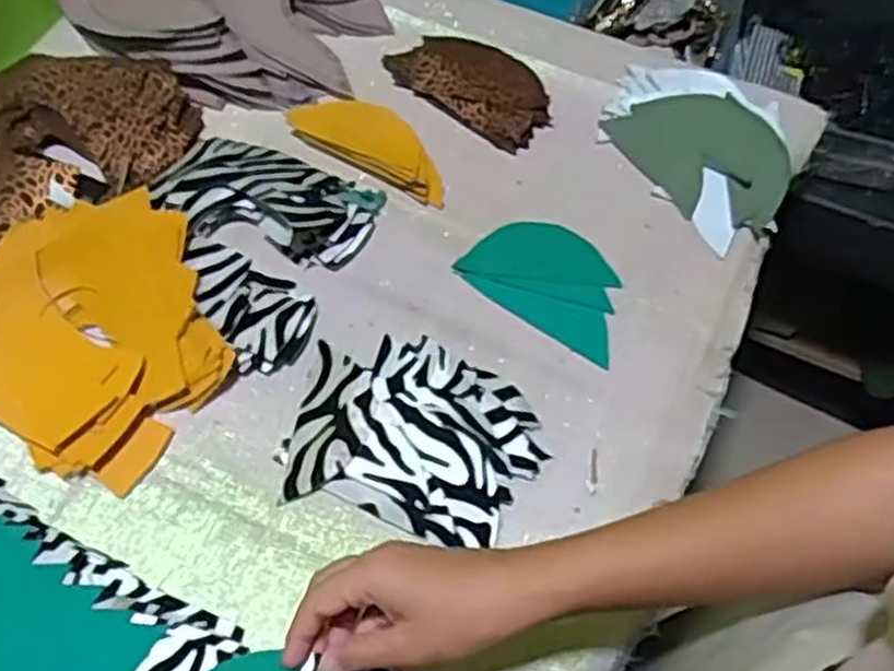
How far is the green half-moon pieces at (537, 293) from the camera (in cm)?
61.6
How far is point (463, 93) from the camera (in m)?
0.698
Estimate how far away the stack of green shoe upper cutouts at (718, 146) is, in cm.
65.5
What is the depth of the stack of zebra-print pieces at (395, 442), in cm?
54.1
